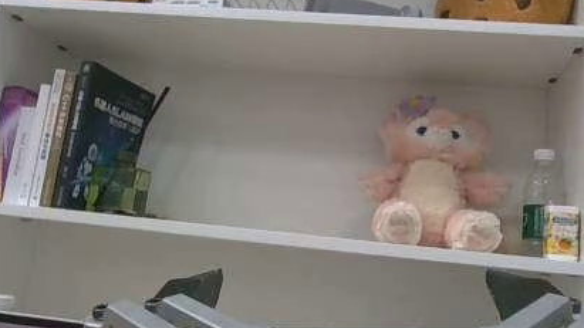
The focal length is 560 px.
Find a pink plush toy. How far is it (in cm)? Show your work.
Pixel: (431, 195)
Endpoints: (387, 167), (500, 178)
Span in pixels = √((500 − 387)² + (178 − 167)²) = 114 px
True span ≈ 18.5 cm
Depth = focal length × true span / span in pixels = 560 × 18.5 / 114 = 90.9 cm
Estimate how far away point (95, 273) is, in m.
1.065
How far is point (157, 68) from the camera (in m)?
1.133
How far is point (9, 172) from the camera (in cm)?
92.9
